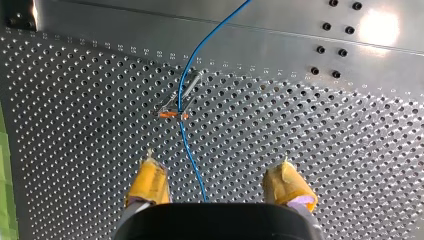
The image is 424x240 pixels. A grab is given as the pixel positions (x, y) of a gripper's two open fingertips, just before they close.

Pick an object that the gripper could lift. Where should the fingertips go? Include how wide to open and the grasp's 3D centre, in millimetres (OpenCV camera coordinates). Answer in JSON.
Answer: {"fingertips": [[191, 42], [210, 52]], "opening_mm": 27, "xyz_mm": [-16, -102, 379]}

